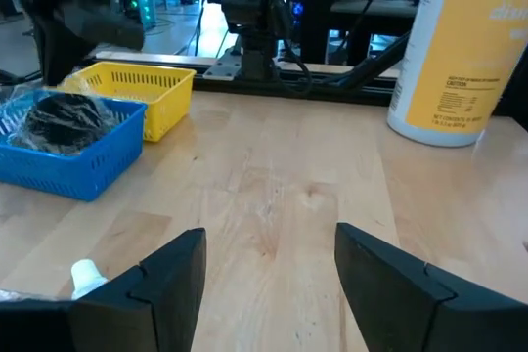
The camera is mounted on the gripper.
How far ahead of your fingertips is the blue tray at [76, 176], counting only the way the gripper faces in centimetres? Digits only.

16.0

Side offset from my fingertips to the blue tray in centimetres? Digits only. Count right as positive.

-15.1

